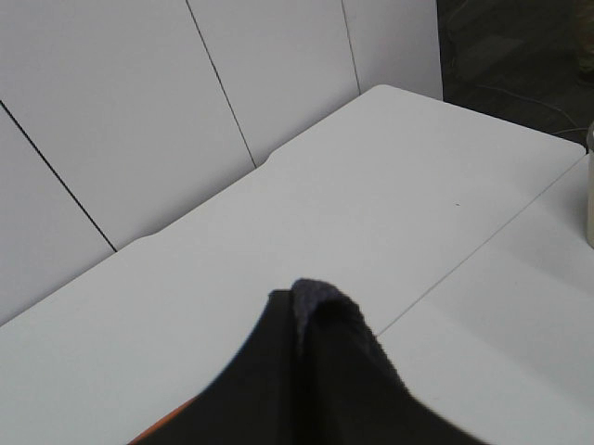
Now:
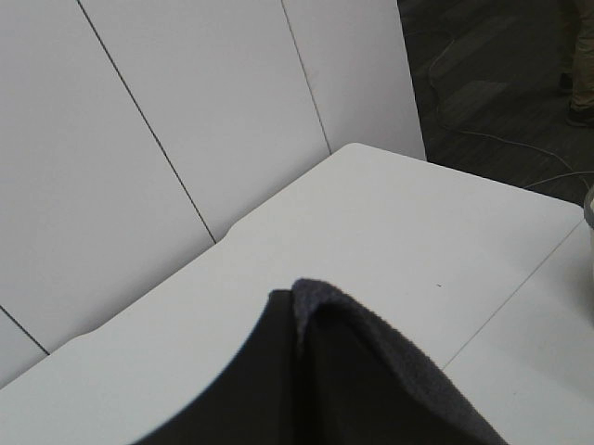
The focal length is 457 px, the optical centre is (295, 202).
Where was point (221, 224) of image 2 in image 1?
[262, 151]
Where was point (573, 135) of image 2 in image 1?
[580, 94]
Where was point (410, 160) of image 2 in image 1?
[434, 102]
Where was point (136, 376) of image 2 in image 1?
[199, 267]
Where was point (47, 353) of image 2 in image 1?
[115, 250]
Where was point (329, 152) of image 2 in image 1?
[359, 92]
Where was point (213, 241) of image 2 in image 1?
[254, 166]
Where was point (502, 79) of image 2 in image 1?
[518, 35]
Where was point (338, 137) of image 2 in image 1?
[368, 79]
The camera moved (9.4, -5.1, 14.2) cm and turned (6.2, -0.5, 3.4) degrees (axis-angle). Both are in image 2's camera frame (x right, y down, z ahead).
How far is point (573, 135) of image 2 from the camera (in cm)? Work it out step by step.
In image 1: (580, 94)
Lens distortion: small
Corrected for the turn = (580, 94) rotated by (-6.2, 0.5, -3.4) degrees = (574, 128)
Shift in y = 128 - 135 = -7 px, too small to triangulate
Estimated depth ≈ 214.9 cm
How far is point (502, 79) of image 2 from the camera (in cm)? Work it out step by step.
In image 1: (518, 35)
Lens distortion: small
Corrected for the turn = (518, 35) rotated by (-6.2, 0.5, -3.4) degrees = (507, 76)
Shift in x = 507 - 502 = 5 px, too small to triangulate
Estimated depth ≈ 279.5 cm
